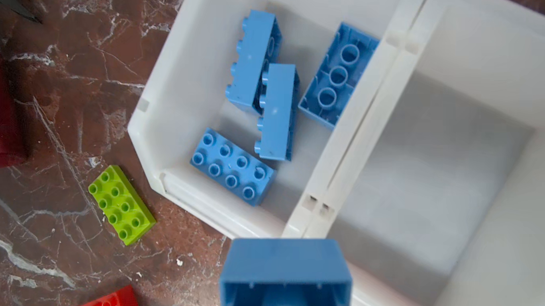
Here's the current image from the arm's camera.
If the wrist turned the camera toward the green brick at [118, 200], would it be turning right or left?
left
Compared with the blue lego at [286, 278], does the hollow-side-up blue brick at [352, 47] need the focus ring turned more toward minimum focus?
no
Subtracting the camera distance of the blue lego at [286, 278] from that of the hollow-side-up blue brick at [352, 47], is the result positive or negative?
positive
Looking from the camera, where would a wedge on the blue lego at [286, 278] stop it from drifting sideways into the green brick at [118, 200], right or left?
left
